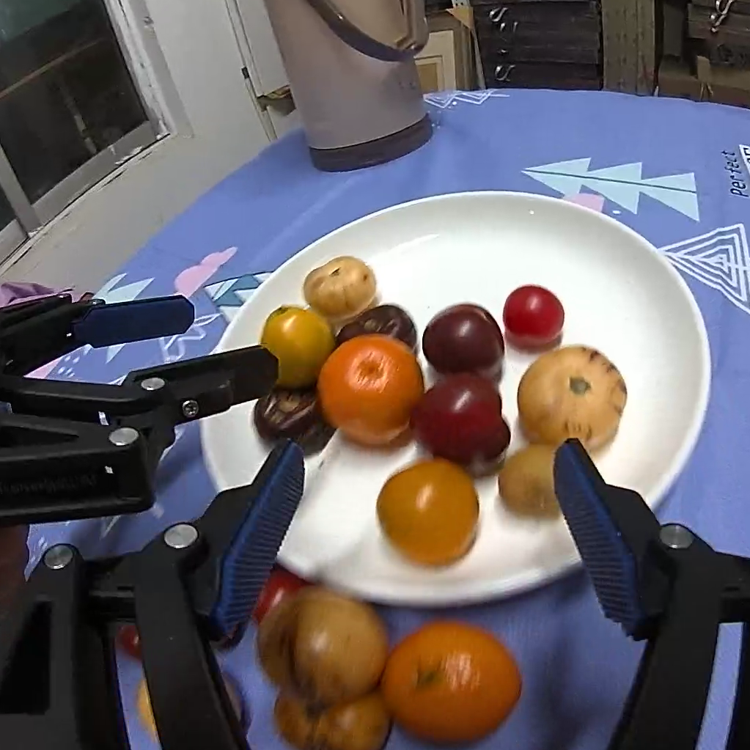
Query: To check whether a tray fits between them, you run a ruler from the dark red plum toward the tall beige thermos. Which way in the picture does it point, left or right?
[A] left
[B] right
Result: A
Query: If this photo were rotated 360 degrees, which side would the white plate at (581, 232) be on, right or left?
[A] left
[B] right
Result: B
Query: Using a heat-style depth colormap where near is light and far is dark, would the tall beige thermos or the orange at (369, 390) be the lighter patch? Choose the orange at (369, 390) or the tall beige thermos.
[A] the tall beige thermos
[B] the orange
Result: B
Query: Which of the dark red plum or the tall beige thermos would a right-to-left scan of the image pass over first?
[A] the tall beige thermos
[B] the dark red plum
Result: B
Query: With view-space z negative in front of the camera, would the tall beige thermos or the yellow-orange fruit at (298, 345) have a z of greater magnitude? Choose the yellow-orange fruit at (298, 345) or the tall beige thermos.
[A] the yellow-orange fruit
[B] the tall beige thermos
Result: B
